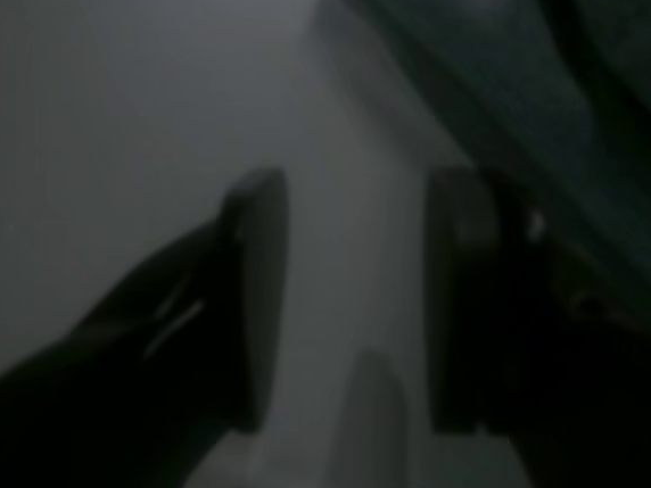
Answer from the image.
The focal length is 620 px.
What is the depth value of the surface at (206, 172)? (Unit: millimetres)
Looks like 142 mm.

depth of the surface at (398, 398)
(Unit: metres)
Depth: 0.147 m.

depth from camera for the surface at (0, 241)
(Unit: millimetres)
Roughly 134 mm from the viewpoint.

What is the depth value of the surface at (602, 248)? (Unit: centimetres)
Roughly 15.4 cm from the viewpoint.

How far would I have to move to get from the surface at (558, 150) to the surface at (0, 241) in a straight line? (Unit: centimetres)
About 12.8 cm.

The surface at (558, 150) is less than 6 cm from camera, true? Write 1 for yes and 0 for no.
0

